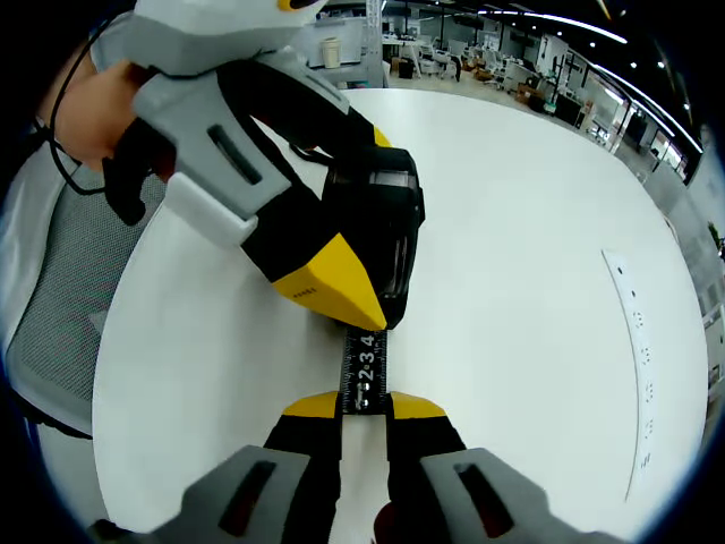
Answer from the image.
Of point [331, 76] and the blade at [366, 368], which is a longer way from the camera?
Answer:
point [331, 76]
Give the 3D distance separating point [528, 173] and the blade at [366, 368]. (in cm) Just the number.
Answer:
30.6
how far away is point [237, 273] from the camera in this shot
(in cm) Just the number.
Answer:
17.2
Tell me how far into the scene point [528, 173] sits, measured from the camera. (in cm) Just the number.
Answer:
23.9
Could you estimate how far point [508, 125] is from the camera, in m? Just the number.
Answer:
0.326
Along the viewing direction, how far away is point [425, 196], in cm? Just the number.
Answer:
20.9
